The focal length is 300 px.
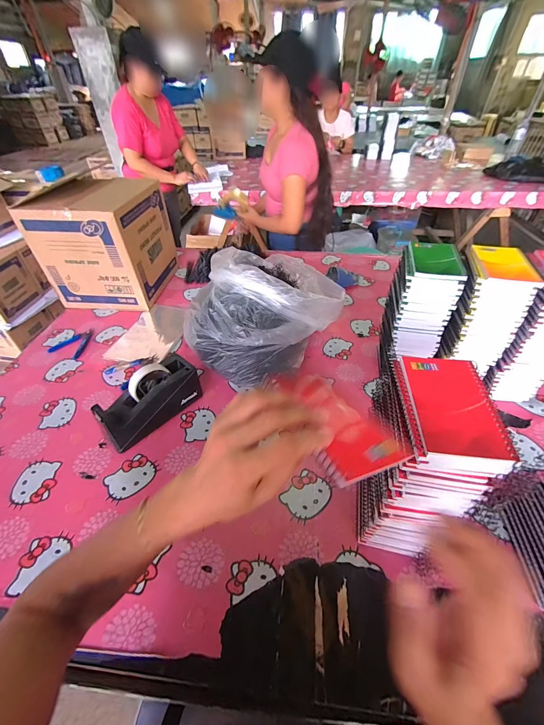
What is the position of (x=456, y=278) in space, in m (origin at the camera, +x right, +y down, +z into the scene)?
(0.305, -0.139, 0.493)

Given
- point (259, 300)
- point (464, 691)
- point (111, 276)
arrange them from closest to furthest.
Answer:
point (464, 691) < point (259, 300) < point (111, 276)

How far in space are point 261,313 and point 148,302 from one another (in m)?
0.48

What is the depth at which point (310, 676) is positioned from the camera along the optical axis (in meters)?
0.37

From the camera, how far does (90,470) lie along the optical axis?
56.5 cm

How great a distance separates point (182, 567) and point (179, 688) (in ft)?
0.41

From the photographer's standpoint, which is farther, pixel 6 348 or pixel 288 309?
pixel 6 348

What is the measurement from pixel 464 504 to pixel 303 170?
3.996 ft

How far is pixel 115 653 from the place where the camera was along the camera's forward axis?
38.6cm

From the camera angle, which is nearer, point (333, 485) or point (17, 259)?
point (333, 485)

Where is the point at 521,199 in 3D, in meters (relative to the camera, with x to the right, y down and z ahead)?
(1.550, -1.015, 1.853)

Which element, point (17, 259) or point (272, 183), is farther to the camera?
point (17, 259)

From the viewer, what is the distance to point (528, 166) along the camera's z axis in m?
1.95

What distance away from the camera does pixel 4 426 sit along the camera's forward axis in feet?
2.12

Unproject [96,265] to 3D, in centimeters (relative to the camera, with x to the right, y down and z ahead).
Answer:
(-49.9, -27.5, 85.1)

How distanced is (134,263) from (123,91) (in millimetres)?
1713

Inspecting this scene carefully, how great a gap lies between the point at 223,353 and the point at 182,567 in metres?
0.39

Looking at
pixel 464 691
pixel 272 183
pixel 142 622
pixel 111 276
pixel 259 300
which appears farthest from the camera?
pixel 272 183

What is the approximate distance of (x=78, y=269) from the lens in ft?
2.85

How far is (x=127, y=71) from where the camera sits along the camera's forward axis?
5.902 ft

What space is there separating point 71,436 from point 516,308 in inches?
34.56

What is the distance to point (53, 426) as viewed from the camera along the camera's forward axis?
641 mm

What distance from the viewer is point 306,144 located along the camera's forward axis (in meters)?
1.11
